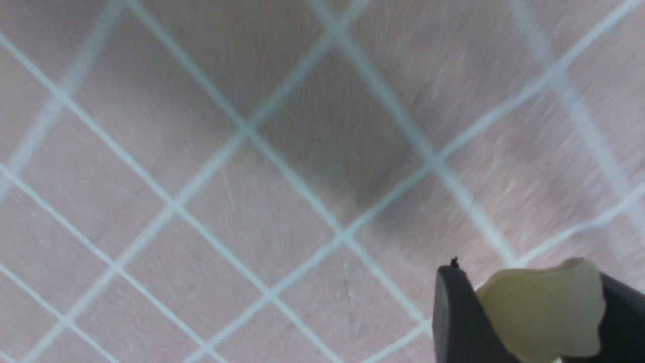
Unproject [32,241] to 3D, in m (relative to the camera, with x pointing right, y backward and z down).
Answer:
(-0.117, -0.185, 0.022)

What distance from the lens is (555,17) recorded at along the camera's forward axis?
0.124m

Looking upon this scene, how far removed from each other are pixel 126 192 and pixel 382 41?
107 millimetres

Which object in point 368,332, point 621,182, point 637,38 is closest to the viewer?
point 637,38

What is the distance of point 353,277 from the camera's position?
17.6 centimetres

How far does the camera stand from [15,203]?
0.177 m

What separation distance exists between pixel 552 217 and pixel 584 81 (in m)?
0.047

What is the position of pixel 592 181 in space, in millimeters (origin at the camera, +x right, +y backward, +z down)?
(87, -148, -2)

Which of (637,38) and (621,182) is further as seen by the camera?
(621,182)

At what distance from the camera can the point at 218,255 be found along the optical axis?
0.178m

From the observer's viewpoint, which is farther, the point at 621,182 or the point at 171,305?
the point at 171,305

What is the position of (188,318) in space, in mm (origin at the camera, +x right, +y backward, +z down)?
(-57, -194, 55)

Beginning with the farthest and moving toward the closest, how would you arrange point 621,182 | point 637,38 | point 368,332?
point 368,332 → point 621,182 → point 637,38

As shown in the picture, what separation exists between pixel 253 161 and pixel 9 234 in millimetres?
109

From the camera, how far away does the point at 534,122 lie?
5.52 inches

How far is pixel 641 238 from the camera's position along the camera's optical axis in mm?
156

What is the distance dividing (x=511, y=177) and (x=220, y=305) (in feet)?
0.402

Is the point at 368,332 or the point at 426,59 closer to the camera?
the point at 426,59

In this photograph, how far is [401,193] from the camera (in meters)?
0.157

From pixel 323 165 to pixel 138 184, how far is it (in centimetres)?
6.9

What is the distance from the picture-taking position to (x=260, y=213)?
0.549ft

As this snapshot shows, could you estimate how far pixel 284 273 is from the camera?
0.586ft

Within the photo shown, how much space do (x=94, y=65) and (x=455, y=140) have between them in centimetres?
11.7
